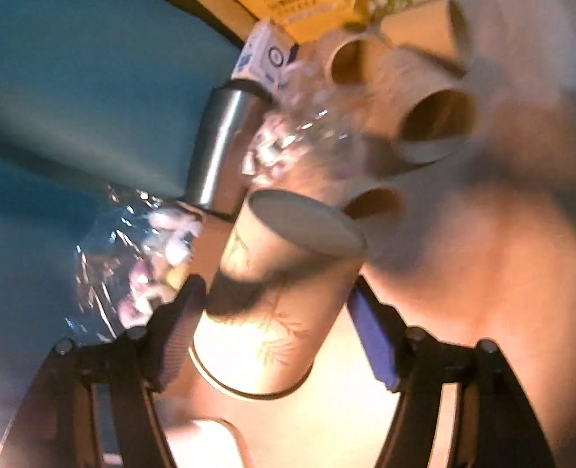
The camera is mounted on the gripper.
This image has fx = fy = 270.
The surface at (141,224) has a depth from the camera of 30 cm.
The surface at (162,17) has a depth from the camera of 23 cm.
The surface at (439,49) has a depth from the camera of 16 cm.
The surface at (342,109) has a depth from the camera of 22 cm.
